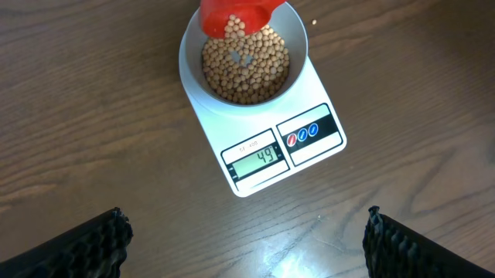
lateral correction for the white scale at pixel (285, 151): Right
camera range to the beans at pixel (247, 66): 10.7 in
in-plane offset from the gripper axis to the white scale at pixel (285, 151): Right by 1.7 in / down by 2.9 in
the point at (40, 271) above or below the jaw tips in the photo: Below
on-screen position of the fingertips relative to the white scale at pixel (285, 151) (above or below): Below
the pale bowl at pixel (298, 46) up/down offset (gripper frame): Up by 1.8 in
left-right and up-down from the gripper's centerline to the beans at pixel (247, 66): Left by 0.1 in / up by 0.9 in
